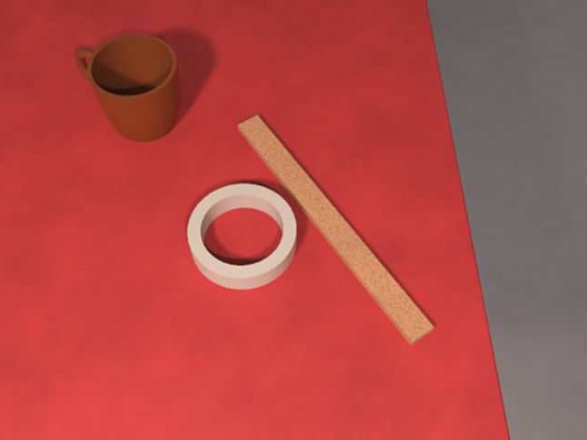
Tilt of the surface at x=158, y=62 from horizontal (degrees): 86
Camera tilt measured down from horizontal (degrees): 59
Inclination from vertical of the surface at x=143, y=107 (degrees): 1
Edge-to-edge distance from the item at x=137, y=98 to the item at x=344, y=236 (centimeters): 6
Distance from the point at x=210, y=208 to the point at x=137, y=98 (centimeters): 12
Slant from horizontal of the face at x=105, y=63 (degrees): 88
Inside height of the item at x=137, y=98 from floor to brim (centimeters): 7
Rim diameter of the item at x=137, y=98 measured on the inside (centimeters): 8
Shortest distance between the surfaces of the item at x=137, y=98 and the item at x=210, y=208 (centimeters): 10
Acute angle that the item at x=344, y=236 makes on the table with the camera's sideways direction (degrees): 56
